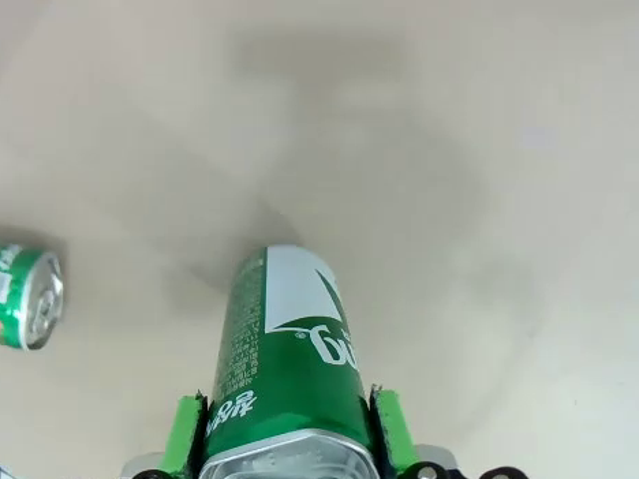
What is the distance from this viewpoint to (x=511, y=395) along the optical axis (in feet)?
0.922

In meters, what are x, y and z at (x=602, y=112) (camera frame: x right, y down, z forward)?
(0.150, -0.068, 0.228)

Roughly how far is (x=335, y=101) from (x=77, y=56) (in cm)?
12.0

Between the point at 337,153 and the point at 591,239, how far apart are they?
5.97 inches

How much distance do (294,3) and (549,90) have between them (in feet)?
0.425

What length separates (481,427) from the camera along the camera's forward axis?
0.942 ft

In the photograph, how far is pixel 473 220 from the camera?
241 millimetres

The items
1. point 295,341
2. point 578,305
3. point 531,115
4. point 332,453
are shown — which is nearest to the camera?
point 332,453

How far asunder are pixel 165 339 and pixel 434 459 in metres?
0.174

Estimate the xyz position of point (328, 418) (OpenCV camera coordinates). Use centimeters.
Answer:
(0.3, 4.3, 11.5)

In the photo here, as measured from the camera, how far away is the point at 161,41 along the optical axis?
20.1 centimetres

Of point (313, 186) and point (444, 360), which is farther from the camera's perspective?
point (444, 360)

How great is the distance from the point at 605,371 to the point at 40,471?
15.21 inches

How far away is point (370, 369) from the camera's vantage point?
0.264 metres

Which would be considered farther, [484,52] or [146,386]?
[146,386]

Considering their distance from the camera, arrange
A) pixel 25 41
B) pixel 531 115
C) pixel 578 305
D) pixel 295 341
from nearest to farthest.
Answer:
pixel 295 341
pixel 25 41
pixel 531 115
pixel 578 305

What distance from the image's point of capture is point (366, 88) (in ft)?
0.709

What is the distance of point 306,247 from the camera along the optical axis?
23.7 centimetres

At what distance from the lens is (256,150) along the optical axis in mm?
221

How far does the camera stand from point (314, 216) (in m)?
0.233

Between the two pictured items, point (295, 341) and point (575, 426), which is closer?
point (295, 341)

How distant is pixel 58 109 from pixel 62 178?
0.033 m

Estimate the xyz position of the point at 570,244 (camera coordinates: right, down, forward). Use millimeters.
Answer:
(138, 1, 251)
